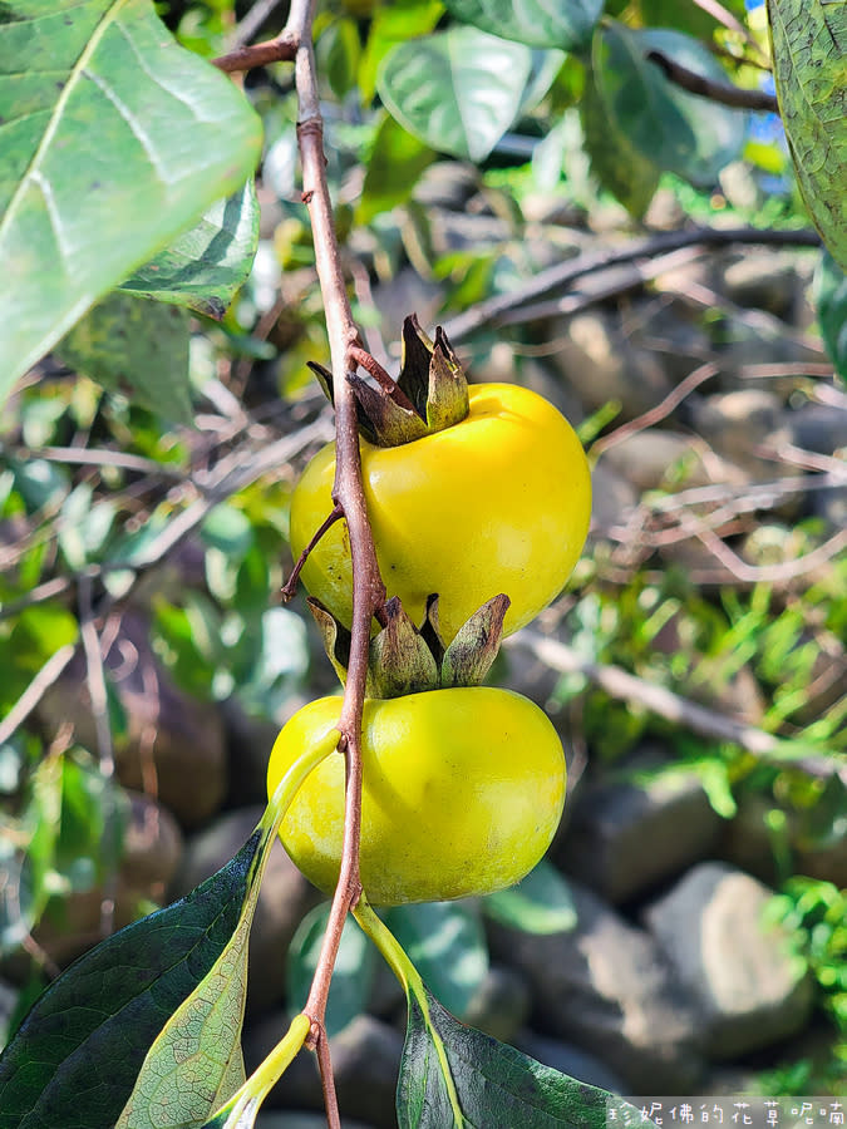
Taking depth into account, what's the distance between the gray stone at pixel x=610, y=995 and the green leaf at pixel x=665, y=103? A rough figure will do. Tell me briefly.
Approximately 97 cm.
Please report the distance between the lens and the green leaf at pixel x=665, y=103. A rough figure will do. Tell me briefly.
Roughly 41 cm.
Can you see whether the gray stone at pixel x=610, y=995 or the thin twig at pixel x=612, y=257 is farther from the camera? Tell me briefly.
My answer is the gray stone.
